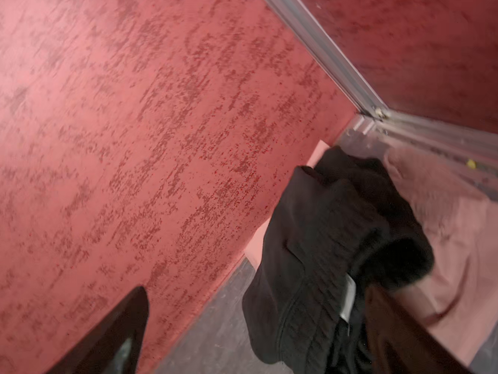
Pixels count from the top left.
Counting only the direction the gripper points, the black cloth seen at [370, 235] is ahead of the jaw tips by 92 millimetres.
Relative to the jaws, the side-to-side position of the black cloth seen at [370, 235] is 97 millimetres to the right.
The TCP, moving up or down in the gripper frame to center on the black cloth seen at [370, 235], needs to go 55 millimetres down.
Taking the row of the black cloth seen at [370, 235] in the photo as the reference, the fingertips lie below it.
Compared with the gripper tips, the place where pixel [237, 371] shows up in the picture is lower.
